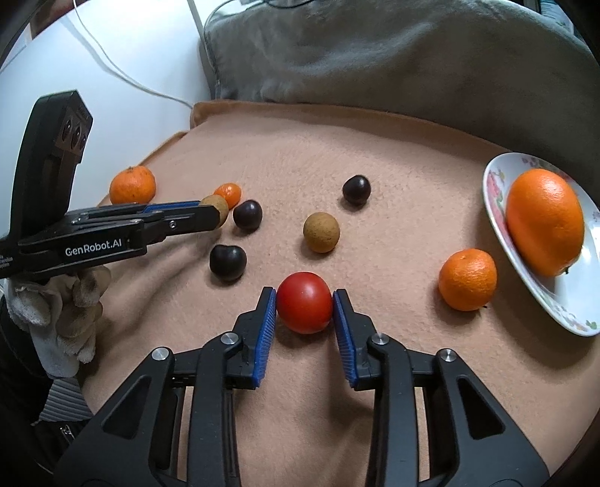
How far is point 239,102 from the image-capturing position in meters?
0.343

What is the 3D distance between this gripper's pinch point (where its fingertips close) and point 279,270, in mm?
35

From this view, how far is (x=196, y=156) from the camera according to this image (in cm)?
30.1

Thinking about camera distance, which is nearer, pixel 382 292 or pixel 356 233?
pixel 382 292

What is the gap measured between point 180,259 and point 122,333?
9.1 centimetres

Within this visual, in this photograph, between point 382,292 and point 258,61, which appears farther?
point 258,61

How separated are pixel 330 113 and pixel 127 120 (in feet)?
1.125

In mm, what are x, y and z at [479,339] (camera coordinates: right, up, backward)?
(104, -60, -95)

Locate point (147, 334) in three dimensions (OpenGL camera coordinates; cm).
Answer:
(-12.1, -7.7, -14.0)

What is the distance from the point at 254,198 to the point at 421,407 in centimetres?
20.7

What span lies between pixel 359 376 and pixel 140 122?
461mm

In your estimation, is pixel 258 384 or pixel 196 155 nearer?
pixel 258 384

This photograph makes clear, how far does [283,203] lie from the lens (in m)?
0.197

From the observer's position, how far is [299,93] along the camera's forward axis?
272mm

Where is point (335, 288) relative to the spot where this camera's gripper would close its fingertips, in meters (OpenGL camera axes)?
(0.020, 0.004, -0.011)

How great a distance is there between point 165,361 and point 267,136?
0.281 m

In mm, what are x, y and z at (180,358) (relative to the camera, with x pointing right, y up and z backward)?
(-45, -45, -68)

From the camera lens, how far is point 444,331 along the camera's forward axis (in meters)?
0.106

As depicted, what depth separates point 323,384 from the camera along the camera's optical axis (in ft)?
0.342

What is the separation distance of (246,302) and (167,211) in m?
0.080

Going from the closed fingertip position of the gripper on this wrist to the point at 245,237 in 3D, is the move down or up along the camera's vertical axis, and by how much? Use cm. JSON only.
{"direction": "up", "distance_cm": 3.6}

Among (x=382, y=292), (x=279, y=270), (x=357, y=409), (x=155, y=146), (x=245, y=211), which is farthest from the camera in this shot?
(x=155, y=146)

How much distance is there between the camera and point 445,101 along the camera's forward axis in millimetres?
169

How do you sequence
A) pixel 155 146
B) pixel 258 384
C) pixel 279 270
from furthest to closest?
pixel 155 146
pixel 279 270
pixel 258 384

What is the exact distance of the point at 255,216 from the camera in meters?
0.178

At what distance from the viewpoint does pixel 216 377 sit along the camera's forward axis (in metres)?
0.057

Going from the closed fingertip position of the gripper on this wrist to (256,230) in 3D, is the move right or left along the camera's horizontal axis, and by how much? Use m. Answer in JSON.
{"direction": "left", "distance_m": 0.037}
